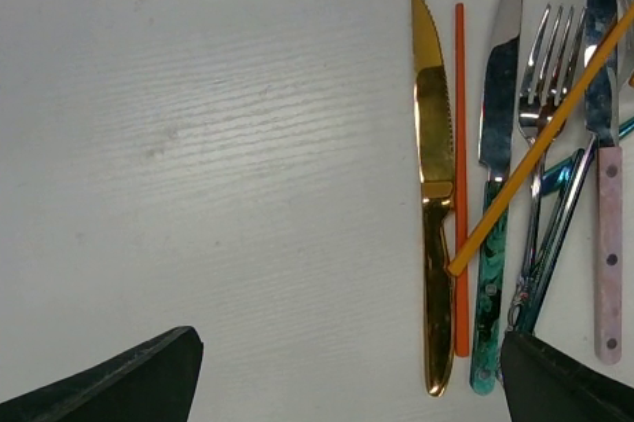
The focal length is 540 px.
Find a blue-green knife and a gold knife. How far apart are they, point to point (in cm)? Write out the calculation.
Blue-green knife: at (499, 88), depth ≈ 28.3 cm
Gold knife: at (432, 85), depth ≈ 28.4 cm
Offset in the image plane ≈ 3.6 cm
Depth offset = 28.4 − 28.3 = 0.1 cm
Total distance = √(offset in the image plane² + depth offset²) = √(3.6² + 0.1²) = 3.6 cm
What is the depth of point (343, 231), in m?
0.29
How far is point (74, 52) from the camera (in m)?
0.28
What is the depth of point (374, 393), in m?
0.30
